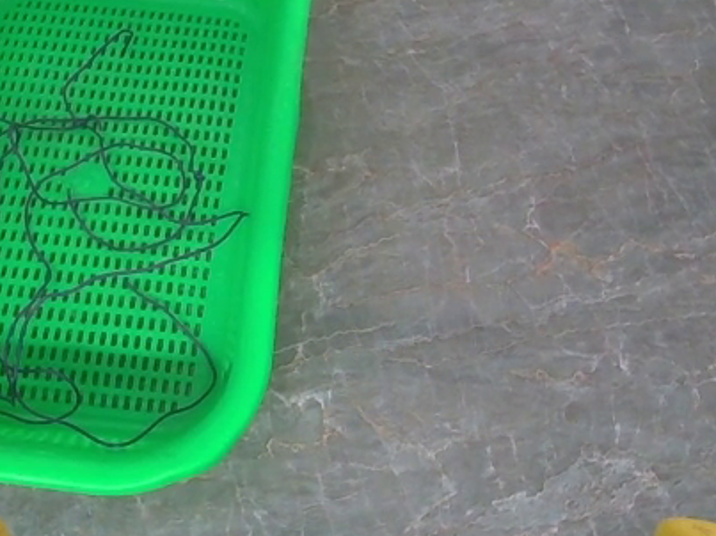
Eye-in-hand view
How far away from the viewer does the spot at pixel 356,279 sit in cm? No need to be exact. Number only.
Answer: 43
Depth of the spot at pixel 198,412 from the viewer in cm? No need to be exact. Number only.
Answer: 38
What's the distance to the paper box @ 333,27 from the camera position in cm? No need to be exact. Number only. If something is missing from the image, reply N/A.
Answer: N/A
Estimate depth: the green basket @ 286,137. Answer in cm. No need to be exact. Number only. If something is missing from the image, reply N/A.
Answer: 34
